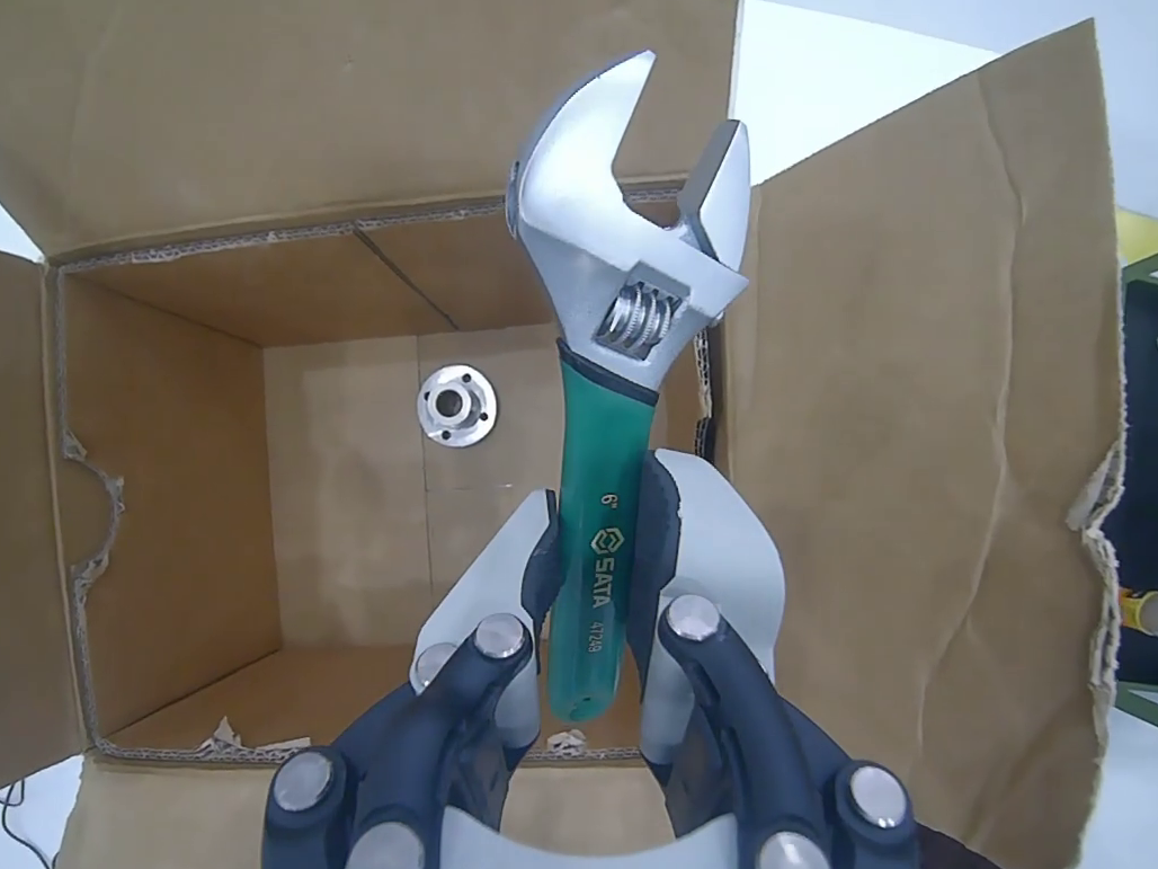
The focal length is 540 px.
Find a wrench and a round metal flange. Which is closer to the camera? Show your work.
Wrench: pixel (630, 285), depth ≈ 9.5 cm
Round metal flange: pixel (455, 401), depth ≈ 37.2 cm
Depths: 9.5 < 37.2
Closer to the camera: wrench
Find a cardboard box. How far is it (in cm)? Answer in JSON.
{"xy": [179, 500], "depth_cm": 30.1}
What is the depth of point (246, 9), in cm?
17.2
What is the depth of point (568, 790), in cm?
22.0
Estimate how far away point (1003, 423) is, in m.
0.141
